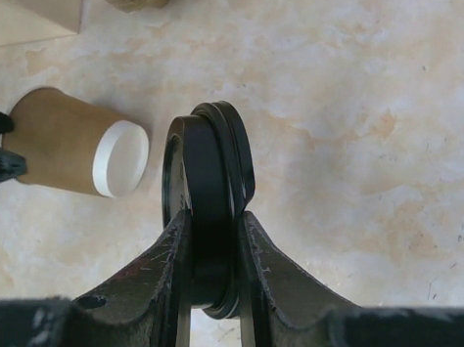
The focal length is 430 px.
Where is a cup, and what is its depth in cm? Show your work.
Pixel: (83, 147)
Endpoints: (14, 127), (143, 170)
Apparent span = √((143 − 14)² + (170 − 127)²) = 136 px
Real span ≈ 10.3 cm
Distance from the camera = focal length × real span / apparent span = 430 × 10.3 / 136 = 32.6 cm
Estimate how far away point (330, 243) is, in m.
0.30
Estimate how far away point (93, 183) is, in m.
0.32
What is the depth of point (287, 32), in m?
0.33
